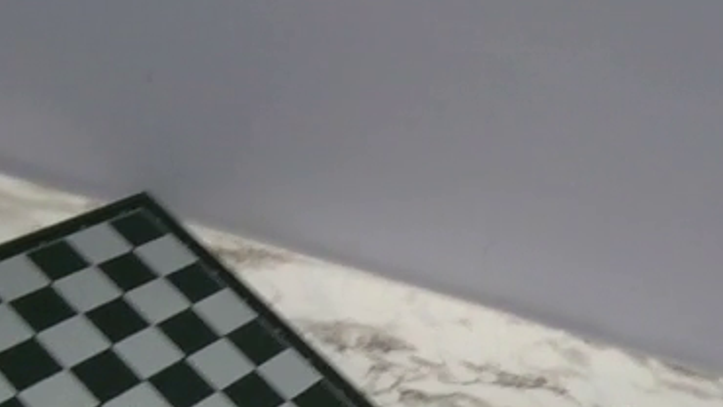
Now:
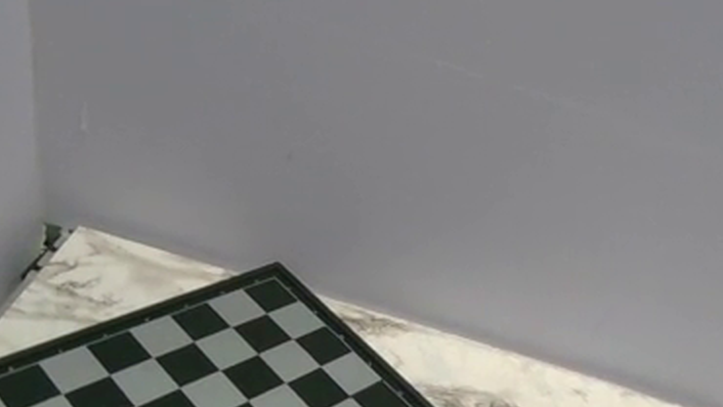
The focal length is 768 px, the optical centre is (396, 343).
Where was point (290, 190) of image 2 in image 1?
[153, 114]
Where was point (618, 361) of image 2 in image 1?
[503, 289]
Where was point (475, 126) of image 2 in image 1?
[348, 46]
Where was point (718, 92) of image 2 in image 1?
[598, 15]
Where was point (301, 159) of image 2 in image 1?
[163, 80]
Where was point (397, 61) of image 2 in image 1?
out of view
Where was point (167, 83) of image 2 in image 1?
out of view
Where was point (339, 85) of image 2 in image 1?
out of view
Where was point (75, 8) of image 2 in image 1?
out of view
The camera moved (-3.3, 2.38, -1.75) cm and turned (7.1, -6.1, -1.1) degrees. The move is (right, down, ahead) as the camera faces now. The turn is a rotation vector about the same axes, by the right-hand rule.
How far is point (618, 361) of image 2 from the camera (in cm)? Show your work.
In image 1: (503, 289)
Lens distortion: small
Corrected for the turn = (503, 289) rotated by (-7.1, 6.1, 1.1) degrees = (588, 387)
Shift in x = 588 - 618 = -30 px
Pixels from centre = 588 - 396 = 192 px
Depth = (focal length * move right - pixels from centre * move ahead) / shift = (768 * (-3.3) - 192 * (-1.75)) / (-30) = (-2534.4 - (-336)) / (-30) = -2198.4 / (-30) = 73.3 cm
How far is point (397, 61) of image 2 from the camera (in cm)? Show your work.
In image 1: out of view, so can't triangulate
Depth by eye: about 57.4 cm
